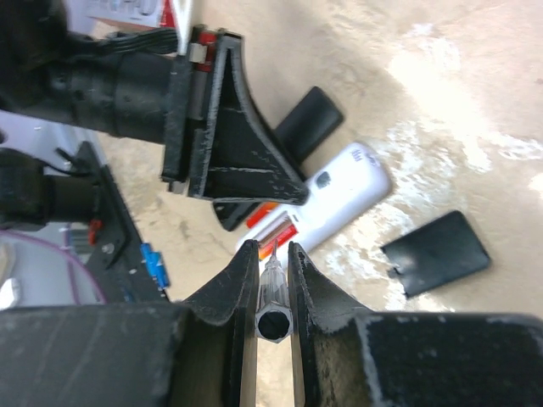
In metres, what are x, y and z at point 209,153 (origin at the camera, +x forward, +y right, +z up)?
(0.203, -0.042, 0.033)

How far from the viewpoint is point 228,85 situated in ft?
0.62

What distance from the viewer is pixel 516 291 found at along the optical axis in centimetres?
18.7

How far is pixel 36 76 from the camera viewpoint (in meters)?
0.18

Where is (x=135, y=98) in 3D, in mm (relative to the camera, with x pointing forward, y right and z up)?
(191, -82, 63)

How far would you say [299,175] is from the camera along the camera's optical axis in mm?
261

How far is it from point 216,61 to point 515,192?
0.600ft

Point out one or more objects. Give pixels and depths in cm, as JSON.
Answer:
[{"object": "orange-red batteries", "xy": [286, 234], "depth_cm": 25.9}]

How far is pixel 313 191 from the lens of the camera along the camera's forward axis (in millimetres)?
246

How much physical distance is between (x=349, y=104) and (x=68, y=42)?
18.4 centimetres

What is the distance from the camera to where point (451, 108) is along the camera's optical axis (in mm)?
211

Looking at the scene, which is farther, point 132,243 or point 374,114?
point 132,243

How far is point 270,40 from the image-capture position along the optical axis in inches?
11.97

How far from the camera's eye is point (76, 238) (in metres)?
0.51

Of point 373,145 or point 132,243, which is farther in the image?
point 132,243

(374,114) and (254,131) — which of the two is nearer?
(254,131)

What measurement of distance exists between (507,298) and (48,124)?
2.387ft

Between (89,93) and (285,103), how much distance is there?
15.5 centimetres
